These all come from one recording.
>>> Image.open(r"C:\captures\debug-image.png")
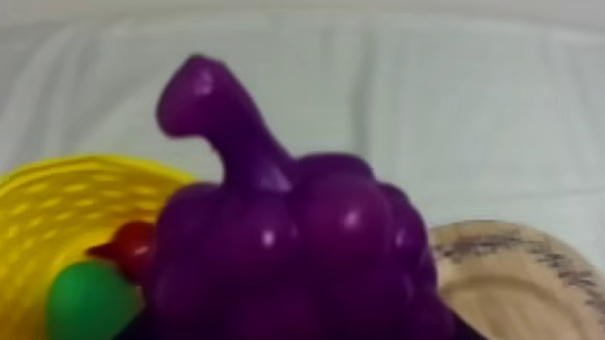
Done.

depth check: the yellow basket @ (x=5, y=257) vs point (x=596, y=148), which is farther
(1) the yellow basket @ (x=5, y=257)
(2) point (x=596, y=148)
2

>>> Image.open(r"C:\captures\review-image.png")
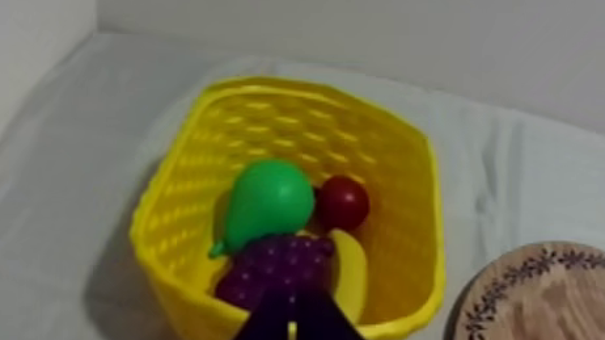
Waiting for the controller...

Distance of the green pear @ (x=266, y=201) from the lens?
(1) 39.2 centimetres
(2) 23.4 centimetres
1

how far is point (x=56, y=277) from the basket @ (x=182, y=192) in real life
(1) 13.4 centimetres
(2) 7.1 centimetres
1

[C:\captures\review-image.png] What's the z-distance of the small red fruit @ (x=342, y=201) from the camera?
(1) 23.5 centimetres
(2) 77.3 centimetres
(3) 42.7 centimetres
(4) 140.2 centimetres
3

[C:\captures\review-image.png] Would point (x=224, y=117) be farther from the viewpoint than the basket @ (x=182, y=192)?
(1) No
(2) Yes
2

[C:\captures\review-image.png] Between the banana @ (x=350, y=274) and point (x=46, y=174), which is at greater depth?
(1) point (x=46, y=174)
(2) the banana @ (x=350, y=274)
1

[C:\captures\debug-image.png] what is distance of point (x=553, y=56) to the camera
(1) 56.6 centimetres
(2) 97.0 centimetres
1

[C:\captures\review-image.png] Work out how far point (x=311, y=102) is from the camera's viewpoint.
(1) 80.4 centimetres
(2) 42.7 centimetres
2

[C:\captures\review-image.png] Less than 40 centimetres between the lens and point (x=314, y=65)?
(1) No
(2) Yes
1

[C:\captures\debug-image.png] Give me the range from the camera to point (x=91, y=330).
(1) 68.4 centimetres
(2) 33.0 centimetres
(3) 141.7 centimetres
2

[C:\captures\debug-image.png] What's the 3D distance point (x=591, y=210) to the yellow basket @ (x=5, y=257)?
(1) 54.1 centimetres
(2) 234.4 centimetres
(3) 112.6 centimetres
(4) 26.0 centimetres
1

